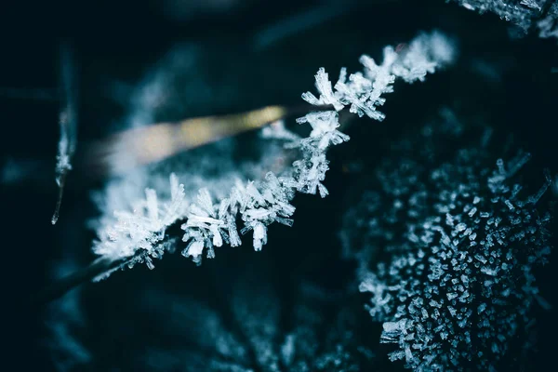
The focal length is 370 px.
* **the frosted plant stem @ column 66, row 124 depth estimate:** 4 centimetres
